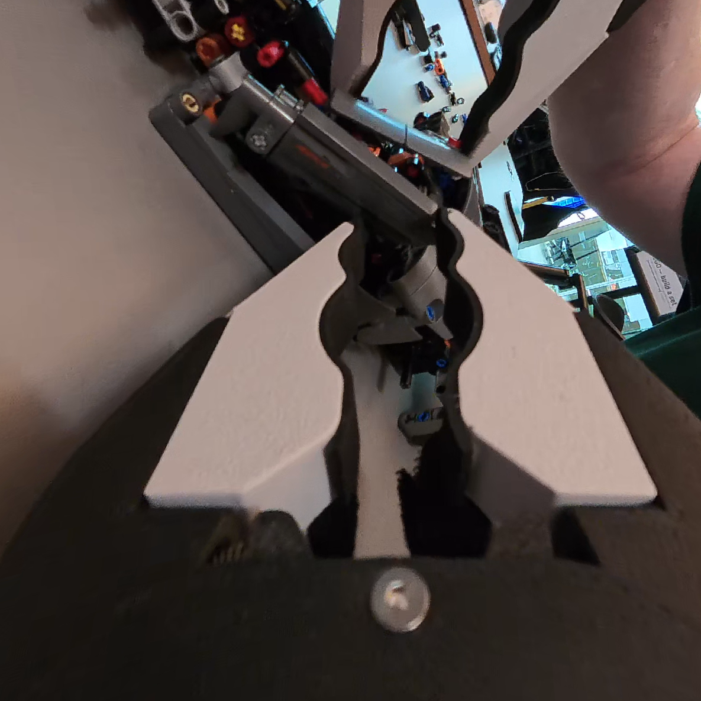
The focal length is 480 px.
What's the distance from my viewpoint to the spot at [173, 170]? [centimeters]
Around 13.5 cm

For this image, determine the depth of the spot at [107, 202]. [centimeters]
Around 11.8 cm

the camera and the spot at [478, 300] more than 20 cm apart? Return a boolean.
False

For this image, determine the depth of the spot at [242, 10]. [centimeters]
Around 12.5 cm

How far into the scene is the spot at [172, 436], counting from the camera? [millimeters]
Around 77 mm

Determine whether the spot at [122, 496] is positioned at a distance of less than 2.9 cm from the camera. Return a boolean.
False

